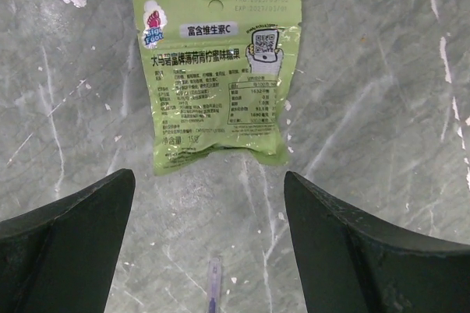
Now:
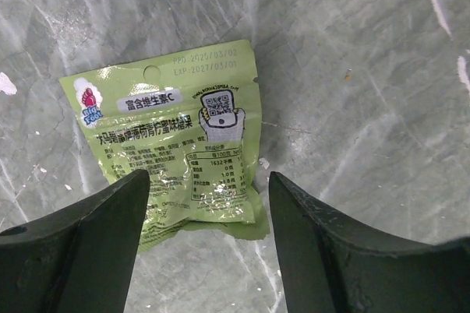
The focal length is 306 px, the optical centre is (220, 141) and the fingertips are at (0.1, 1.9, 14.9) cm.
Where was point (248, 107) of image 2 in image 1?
[287, 49]
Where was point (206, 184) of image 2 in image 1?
[244, 110]
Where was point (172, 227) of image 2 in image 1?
[202, 151]
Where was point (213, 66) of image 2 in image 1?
[268, 8]
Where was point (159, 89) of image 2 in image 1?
[219, 20]
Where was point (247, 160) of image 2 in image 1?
[279, 94]
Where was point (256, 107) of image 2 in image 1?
[294, 49]
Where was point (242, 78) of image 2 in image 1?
[289, 21]
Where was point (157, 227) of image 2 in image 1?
[186, 153]
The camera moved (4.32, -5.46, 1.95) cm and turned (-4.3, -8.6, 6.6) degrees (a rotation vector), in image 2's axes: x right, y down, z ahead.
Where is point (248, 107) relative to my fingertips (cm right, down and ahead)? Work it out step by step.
Match in image 1: (287, 49)
Lens distortion: small
Without the rotation = (287, 49) rotated by (4.3, 8.6, -6.6) degrees = (326, 8)
Parallax in y = 8 - 107 = -99 px
Pixels from centre = 8 - 141 = -133 px
Depth = (focal length × move down - pixels from centre × move ahead) / parallax = (306 × (-5.46) - (-133) × 1.95) / (-99) = (-1670.76 - (-259.35)) / (-99) = -1411.41 / (-99) = 14.3 cm
Right of the camera = (x - centre x) × depth / focal length = (248 - 220) × 14.3 / 306 = 1.3 cm
Down from the camera = (y - centre y) × depth / focal length = (107 - 141) × 14.3 / 306 = -1.6 cm
Offset = (right, down, depth) - fingertips = (1.3, -1.6, 14.3) - (0.1, 1.9, 14.9) = (1.2, -3.5, -0.6) cm
Would closing now pinch that exact spot? no
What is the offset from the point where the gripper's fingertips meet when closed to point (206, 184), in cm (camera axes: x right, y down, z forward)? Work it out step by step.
Match in image 1: (244, 110)
Lens distortion: small
Without the rotation = (244, 110) rotated by (4.3, 8.6, -6.6) degrees = (286, 80)
Parallax in y = 80 - 184 = -104 px
Pixels from centre = 80 - 141 = -61 px
Depth = (focal length × move down - pixels from centre × move ahead) / parallax = (306 × (-5.46) - (-61) × 1.95) / (-104) = (-1670.76 - (-118.95)) / (-104) = -1551.81 / (-104) = 14.9 cm
Right of the camera = (x - centre x) × depth / focal length = (206 - 220) × 14.9 / 306 = -0.7 cm
Down from the camera = (y - centre y) × depth / focal length = (184 - 141) × 14.9 / 306 = 2.1 cm
Offset = (right, down, depth) - fingertips = (-0.7, 2.1, 14.9) - (0.1, 1.9, 14.9) = (-0.8, 0.2, 0.0) cm
Would closing now pinch that exact spot? yes
